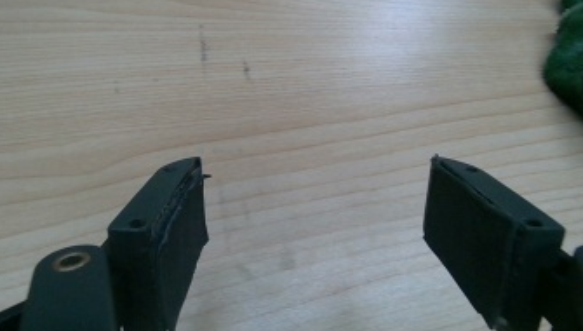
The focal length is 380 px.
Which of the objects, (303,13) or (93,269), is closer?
(93,269)

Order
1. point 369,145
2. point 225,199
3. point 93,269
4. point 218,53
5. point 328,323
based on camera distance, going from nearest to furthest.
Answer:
point 93,269, point 328,323, point 225,199, point 369,145, point 218,53

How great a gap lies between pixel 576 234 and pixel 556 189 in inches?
0.85

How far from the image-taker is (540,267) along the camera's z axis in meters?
0.070

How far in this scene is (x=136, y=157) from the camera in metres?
0.159

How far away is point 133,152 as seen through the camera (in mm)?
160

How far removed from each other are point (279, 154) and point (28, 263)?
0.104 meters

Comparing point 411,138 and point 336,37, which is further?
point 336,37

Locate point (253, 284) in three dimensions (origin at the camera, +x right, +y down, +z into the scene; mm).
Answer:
(-14, 43, 136)

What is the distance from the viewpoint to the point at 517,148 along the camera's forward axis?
185 mm

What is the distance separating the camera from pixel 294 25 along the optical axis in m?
0.217

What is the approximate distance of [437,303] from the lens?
140 mm

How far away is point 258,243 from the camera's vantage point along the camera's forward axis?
0.473 feet

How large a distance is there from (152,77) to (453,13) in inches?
7.40

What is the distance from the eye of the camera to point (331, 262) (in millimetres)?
143

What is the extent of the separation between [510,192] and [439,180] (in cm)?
1.7

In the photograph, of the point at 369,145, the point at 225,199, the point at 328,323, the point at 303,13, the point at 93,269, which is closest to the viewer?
the point at 93,269

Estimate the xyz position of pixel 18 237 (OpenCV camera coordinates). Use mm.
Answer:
(-101, 27, 135)

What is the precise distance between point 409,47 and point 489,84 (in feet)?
0.155

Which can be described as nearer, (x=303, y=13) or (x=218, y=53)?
(x=218, y=53)

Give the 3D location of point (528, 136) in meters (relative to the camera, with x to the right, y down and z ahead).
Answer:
(0.116, -0.014, 0.189)

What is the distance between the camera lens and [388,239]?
15.1 centimetres

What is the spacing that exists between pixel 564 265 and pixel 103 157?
6.19 inches
